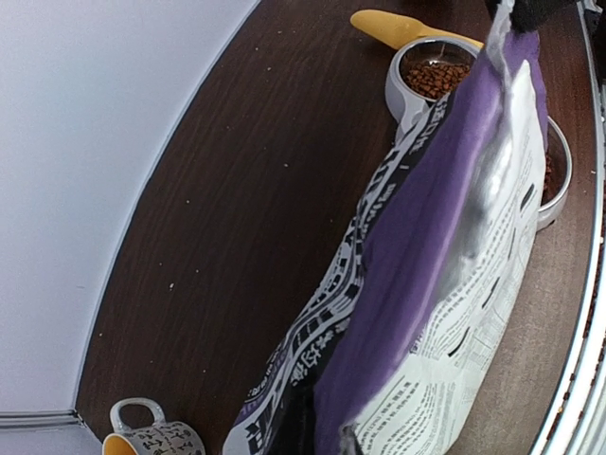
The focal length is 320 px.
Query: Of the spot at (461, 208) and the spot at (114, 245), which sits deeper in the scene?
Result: The more distant is the spot at (114, 245).
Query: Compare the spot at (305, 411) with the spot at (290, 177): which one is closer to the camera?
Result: The spot at (305, 411) is closer.
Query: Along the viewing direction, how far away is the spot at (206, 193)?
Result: Estimated at 48.4 cm.
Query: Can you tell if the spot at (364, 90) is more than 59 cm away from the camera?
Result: No
